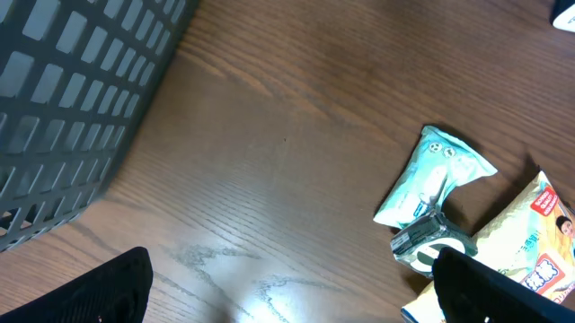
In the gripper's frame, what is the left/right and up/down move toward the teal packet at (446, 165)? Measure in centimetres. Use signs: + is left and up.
-16.8, -6.7
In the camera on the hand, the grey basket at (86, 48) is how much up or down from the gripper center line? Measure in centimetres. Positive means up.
5.6
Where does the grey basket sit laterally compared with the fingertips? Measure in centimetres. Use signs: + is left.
13.4
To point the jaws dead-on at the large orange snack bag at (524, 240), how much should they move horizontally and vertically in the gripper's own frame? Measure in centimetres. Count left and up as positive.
-23.6, -12.6
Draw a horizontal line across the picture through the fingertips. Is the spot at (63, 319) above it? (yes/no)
No
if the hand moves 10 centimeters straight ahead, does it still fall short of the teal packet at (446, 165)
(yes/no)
Yes
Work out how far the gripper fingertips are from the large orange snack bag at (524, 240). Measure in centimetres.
31.0
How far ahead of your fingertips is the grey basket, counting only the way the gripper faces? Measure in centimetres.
13.4
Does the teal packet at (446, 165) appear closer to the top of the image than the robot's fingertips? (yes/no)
Yes
